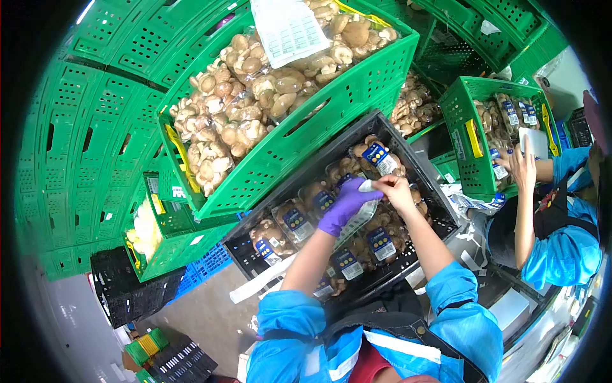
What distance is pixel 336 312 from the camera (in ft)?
1.659

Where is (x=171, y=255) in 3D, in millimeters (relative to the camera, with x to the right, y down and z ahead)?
(-788, 282, 848)

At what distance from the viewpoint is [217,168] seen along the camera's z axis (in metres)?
0.353

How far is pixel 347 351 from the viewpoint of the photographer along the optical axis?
194 mm

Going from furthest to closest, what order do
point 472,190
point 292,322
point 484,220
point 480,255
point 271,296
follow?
1. point 480,255
2. point 484,220
3. point 472,190
4. point 271,296
5. point 292,322

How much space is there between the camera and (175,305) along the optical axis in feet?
5.354

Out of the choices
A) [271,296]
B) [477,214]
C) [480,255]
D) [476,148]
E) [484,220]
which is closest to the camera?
[271,296]

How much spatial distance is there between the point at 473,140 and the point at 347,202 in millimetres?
438

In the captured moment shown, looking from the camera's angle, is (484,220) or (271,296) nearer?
(271,296)

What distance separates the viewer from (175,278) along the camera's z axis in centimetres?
132.8

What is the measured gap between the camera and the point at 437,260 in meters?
0.342

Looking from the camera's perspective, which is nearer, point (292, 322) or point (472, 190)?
point (292, 322)

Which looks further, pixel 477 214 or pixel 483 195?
pixel 477 214

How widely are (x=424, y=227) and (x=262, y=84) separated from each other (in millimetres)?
442

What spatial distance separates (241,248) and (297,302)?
38.9 centimetres

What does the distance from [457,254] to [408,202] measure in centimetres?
91.4

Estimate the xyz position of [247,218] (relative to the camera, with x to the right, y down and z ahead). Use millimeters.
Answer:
(-185, 39, 517)

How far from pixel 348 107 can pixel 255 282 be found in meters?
0.533

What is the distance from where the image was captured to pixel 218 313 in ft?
5.075

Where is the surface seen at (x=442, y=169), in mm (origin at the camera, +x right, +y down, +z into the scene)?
(705, -190, 908)

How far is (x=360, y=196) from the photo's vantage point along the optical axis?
41.7 cm

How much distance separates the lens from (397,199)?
40.0 cm

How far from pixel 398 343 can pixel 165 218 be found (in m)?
0.938
